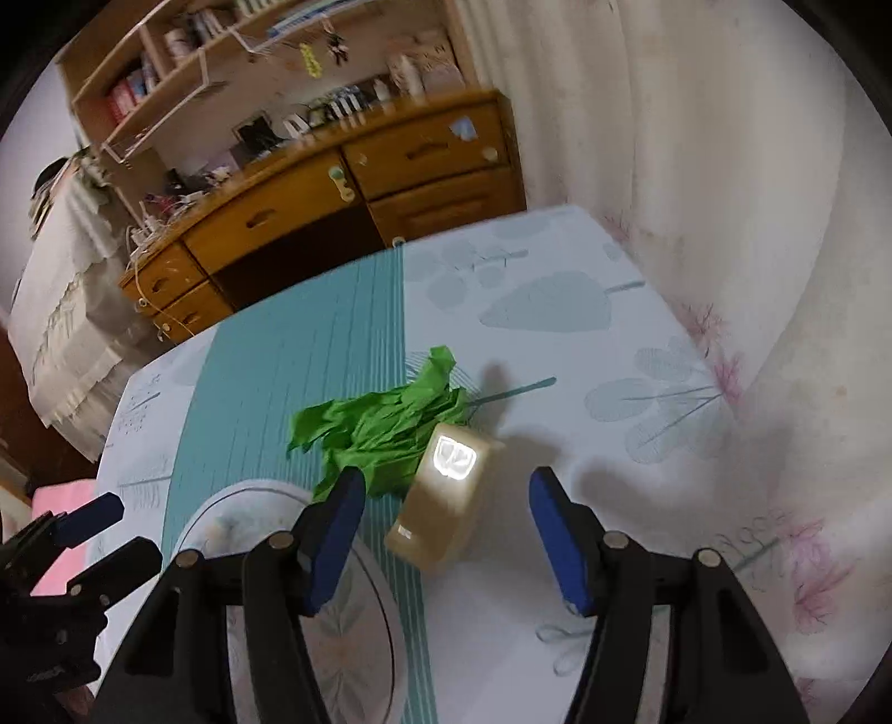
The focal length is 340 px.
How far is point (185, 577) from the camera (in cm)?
5.0
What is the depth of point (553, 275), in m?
0.226
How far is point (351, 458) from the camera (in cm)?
14.0
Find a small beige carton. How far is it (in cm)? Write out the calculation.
Pixel: (446, 495)
Edge pixels: (412, 484), (475, 513)
Apparent size = sqrt((475 - 412)^2 + (513 - 484)^2) = 69 px
Physical size ≈ 2.6 cm
Depth = focal length * physical size / apparent size = 340 * 2.6 / 69 = 12.8 cm
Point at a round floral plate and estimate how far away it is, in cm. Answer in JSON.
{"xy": [267, 501], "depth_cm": 18.1}
